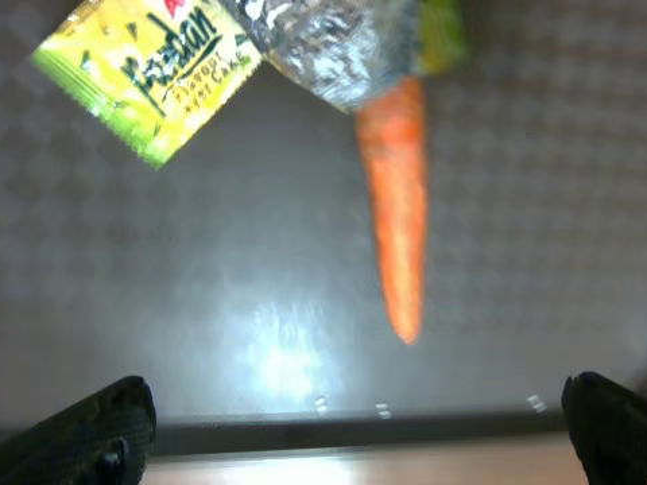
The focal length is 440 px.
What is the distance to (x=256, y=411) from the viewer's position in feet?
0.75

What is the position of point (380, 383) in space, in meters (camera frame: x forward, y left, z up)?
(0.234, -0.031, -0.076)

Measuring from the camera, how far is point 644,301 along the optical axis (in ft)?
0.78

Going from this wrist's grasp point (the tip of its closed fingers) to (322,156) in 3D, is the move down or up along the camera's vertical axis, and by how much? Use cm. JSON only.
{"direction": "up", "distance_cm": 7.2}

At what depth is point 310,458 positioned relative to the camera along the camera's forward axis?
0.24m

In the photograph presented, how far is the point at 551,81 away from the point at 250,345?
0.627 feet

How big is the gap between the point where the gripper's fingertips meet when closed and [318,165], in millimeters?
122

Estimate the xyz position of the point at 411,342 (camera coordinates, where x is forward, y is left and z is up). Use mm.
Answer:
(229, -47, -53)

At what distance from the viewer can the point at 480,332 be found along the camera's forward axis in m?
0.23

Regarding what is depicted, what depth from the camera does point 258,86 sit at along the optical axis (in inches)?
7.22

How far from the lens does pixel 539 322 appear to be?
0.23 meters

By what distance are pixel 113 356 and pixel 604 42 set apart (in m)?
0.27

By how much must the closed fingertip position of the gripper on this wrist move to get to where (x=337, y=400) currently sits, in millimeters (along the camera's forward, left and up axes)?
(139, -1, -51)

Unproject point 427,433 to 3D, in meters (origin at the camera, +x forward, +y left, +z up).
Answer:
(0.248, -0.060, -0.110)

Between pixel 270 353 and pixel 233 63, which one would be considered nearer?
pixel 233 63

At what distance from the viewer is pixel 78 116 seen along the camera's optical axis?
0.18 meters

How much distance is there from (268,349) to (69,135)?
12.7cm

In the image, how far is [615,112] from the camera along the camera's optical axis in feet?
0.67

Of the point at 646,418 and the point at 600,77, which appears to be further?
the point at 600,77

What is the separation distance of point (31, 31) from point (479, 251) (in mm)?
210

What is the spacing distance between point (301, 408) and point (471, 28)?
0.663 feet

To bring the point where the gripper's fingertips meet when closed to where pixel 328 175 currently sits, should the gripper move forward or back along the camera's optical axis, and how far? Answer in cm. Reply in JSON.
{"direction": "forward", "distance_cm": 10.3}

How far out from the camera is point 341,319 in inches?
8.68

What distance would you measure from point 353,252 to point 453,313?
0.213 feet

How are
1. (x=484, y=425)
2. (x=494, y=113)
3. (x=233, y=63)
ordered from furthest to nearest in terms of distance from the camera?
(x=484, y=425), (x=494, y=113), (x=233, y=63)

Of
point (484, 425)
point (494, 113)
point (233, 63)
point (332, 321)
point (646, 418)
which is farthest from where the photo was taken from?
point (484, 425)

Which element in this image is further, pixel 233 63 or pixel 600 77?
pixel 600 77
